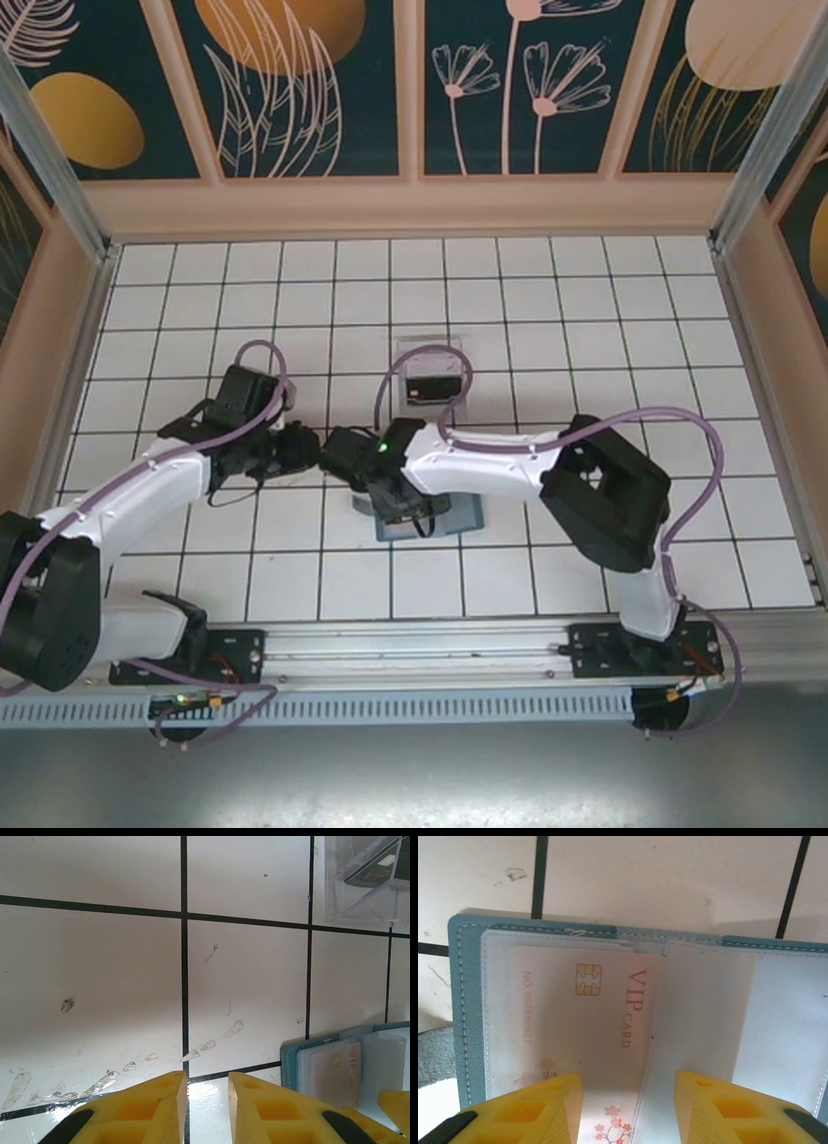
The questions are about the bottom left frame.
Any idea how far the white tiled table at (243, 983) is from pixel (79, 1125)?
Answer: I get 129 mm.
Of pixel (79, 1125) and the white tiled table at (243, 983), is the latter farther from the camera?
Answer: Yes
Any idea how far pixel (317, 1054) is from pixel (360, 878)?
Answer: About 136 mm, straight-line.
